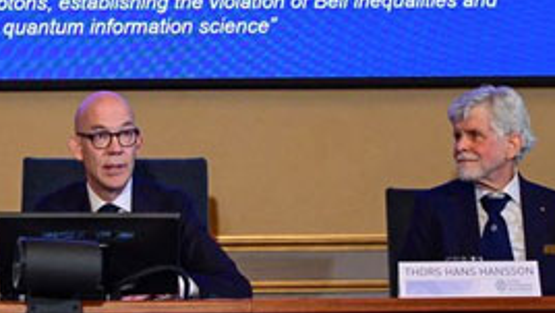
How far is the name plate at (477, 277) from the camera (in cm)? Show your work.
Edge pixels: (397, 279), (540, 279)
Actual size ≈ 30.1 cm
Apparent size = 540 - 397 = 143 px
Focal length ≈ 1640 px
Distance = focal length * actual size / apparent size = 1640 * 30.1 / 143 = 345.2 cm
